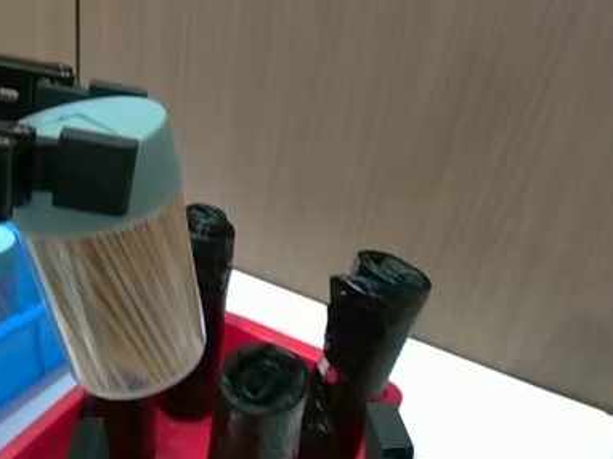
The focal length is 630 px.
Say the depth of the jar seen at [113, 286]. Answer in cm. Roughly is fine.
It's about 17 centimetres away.

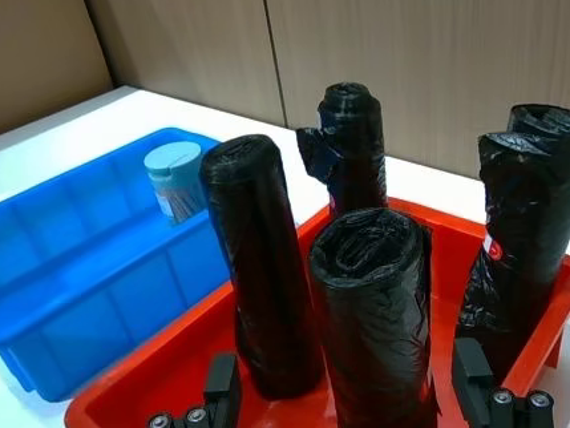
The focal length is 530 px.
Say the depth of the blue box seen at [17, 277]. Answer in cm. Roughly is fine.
It's about 48 centimetres away.

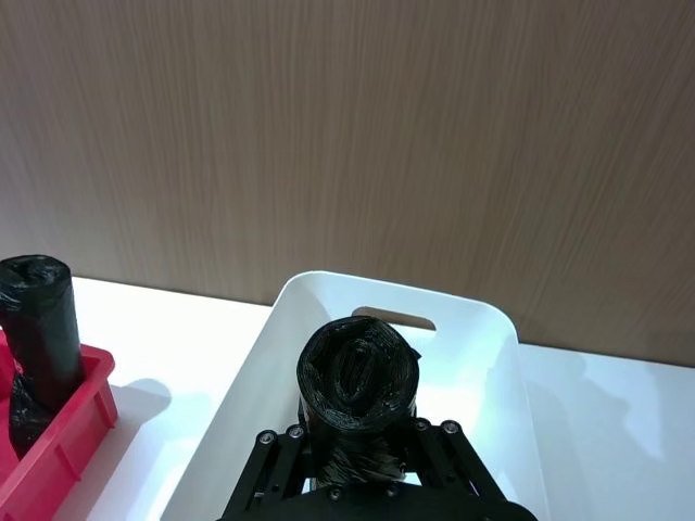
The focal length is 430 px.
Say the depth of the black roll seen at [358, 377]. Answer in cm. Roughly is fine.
It's about 13 centimetres away.

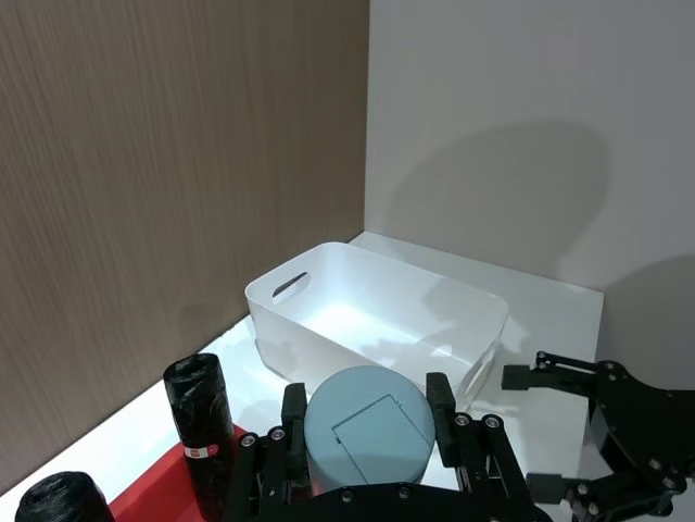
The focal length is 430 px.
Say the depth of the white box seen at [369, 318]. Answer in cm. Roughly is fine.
It's about 68 centimetres away.

